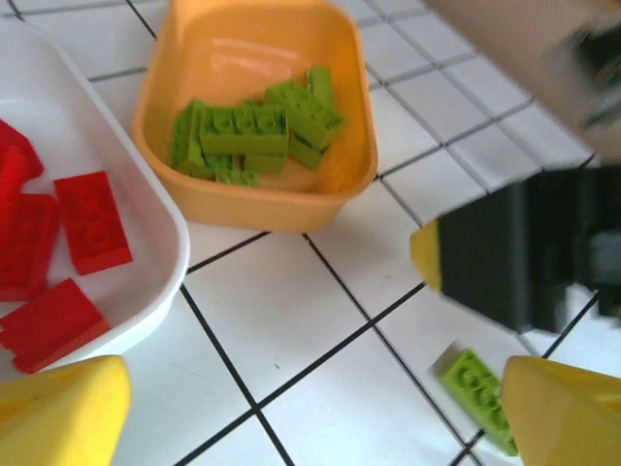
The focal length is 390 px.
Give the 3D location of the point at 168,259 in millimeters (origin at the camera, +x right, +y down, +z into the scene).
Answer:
(-85, 15, 232)

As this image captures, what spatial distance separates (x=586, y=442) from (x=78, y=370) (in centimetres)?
10.0

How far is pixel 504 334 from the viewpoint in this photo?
0.301 metres

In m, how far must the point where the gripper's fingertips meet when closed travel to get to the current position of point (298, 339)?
0.169

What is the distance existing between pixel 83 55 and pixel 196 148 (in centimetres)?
16.6

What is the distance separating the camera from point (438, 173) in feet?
1.240

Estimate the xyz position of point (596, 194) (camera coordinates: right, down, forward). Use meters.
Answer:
(0.105, -0.015, 0.139)

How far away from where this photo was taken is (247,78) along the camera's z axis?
0.374m

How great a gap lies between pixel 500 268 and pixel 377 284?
0.149m

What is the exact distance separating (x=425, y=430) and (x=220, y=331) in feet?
0.485

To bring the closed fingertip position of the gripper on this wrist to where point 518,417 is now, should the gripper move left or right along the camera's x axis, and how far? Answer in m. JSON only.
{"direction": "right", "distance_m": 0.047}

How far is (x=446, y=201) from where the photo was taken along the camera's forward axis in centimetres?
36.1

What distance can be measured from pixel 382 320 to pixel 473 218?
0.469 feet

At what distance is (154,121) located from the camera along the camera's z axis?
265 mm

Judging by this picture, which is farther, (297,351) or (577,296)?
(577,296)

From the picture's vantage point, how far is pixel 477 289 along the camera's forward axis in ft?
0.519

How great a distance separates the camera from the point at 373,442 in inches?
9.31

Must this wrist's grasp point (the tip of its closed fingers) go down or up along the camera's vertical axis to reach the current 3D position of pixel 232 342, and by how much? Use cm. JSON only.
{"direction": "down", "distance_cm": 3.5}

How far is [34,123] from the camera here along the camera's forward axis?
284mm

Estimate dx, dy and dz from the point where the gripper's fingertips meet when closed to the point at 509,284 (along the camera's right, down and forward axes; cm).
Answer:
(7.7, -1.5, 5.4)

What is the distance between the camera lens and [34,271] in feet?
0.705

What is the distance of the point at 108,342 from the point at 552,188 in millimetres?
194

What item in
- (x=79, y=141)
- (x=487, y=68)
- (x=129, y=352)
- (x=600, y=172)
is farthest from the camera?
(x=487, y=68)

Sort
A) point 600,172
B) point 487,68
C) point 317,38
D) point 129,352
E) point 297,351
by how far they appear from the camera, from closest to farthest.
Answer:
point 600,172 → point 129,352 → point 297,351 → point 317,38 → point 487,68

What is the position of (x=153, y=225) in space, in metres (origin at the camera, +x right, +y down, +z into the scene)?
(-0.097, -0.006, 0.239)

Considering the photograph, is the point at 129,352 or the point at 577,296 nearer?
the point at 129,352

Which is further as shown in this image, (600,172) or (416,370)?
(416,370)
